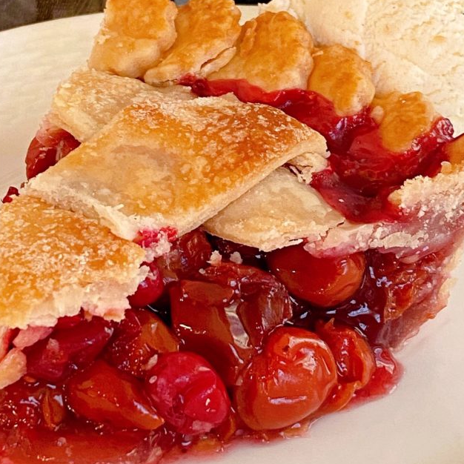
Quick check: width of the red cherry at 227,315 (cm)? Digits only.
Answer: 1.9
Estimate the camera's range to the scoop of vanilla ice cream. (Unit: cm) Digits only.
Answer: 26.6
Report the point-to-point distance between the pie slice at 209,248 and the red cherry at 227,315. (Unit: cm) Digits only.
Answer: 1.4
